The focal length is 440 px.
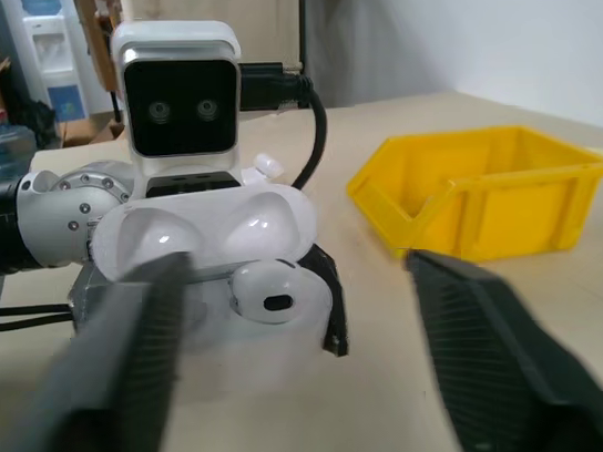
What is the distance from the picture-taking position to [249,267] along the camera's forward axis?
125 mm

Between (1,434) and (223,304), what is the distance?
19.0cm

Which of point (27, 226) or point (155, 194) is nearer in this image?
point (155, 194)

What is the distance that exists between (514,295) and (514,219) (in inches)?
11.11

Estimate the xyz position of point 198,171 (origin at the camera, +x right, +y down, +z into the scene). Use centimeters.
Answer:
(-4.4, -2.3, 18.4)

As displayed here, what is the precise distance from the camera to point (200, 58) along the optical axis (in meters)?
0.152

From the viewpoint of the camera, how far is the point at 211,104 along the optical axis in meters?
0.163

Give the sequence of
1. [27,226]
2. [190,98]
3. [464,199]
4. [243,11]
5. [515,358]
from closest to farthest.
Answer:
[515,358], [190,98], [27,226], [464,199], [243,11]

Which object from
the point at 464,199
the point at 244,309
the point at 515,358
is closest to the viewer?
the point at 515,358

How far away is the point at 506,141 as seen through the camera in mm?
418

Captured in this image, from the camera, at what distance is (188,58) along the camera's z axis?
151 millimetres

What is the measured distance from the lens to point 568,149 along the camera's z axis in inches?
14.35

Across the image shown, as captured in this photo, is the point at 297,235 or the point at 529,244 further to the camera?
the point at 529,244

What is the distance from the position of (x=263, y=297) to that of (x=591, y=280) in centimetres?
30.3

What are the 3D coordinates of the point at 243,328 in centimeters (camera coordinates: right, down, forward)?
(-1.7, 2.9, 12.4)

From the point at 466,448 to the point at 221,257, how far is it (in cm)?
7.9

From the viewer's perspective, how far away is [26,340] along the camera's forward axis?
0.277 m

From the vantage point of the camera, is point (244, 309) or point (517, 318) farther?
point (244, 309)

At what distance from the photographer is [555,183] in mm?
321

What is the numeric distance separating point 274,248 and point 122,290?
63mm

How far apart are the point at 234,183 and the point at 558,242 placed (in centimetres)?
28.7

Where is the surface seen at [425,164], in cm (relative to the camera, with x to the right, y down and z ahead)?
(11.2, -5.6, 40.5)

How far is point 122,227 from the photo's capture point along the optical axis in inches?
4.95
